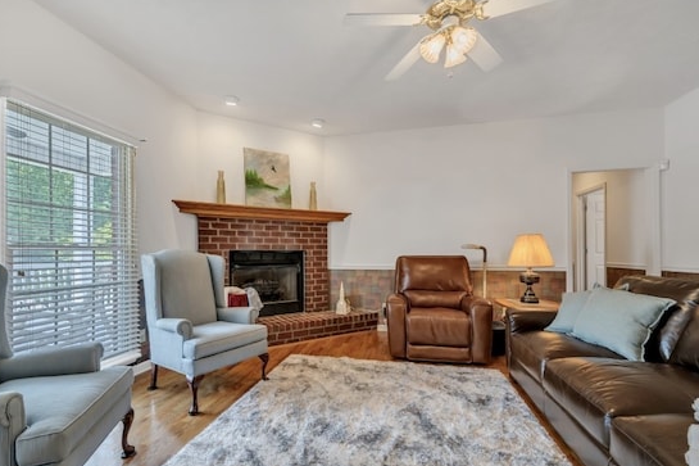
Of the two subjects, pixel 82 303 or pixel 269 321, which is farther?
pixel 269 321

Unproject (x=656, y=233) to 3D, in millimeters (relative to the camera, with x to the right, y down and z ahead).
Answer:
(3157, 11, 3762)

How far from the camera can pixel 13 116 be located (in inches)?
74.8

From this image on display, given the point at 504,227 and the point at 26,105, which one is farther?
the point at 504,227

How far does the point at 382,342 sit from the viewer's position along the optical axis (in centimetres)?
374

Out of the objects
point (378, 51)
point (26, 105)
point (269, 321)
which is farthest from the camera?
point (269, 321)

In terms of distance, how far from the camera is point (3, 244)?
180 centimetres

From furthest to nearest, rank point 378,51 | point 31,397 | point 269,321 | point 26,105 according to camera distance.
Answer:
point 269,321, point 378,51, point 26,105, point 31,397

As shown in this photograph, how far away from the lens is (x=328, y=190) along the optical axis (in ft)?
14.9

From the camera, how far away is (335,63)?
2.75 m

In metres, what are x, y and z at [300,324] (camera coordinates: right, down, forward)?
(-0.56, 1.02, 3.76)

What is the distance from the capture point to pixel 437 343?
3072 millimetres

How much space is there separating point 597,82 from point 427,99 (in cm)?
142

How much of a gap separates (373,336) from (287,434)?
222 cm

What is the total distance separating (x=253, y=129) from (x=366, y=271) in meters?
2.21

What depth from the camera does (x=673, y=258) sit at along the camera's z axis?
3620 mm

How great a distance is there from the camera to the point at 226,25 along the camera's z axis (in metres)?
2.26

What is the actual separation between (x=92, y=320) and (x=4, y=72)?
162 centimetres

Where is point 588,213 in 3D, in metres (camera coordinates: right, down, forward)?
(3.40, -0.26, 5.16)

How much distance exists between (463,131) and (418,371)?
2859mm

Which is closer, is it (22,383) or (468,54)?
(22,383)

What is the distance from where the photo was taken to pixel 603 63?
9.36 feet

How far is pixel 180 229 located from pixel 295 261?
142 cm
